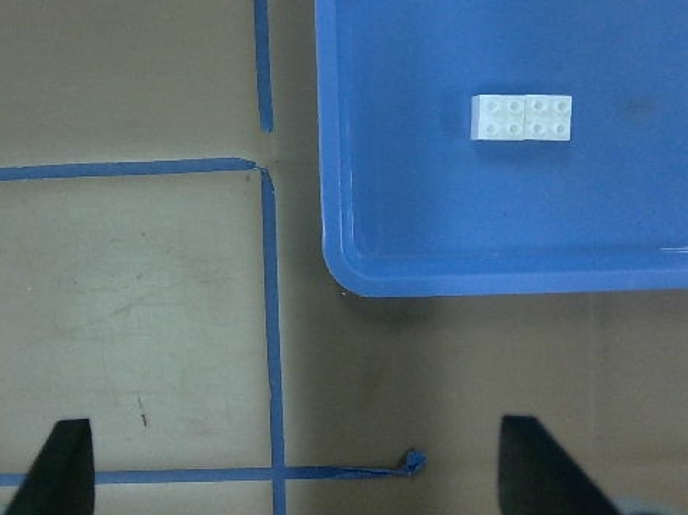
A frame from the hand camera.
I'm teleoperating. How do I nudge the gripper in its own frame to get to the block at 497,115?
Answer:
right by 16.5 cm; up by 7.4 cm; forward by 32.1 cm
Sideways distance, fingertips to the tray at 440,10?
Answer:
right by 13.0 cm
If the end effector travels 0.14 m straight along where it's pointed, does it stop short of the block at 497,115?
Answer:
yes
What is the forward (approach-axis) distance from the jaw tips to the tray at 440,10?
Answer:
34.8 cm
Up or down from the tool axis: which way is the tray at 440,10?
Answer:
up
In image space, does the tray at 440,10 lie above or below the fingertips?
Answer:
above
